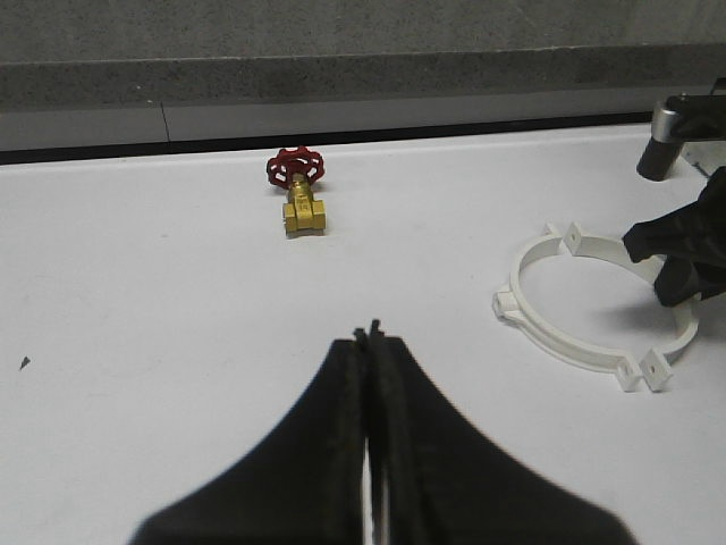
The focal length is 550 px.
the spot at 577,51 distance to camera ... 0.538 meters
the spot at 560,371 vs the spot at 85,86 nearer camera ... the spot at 560,371
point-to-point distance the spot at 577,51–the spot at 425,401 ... 0.533 meters
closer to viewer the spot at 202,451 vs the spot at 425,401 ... the spot at 425,401
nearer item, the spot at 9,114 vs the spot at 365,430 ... the spot at 365,430
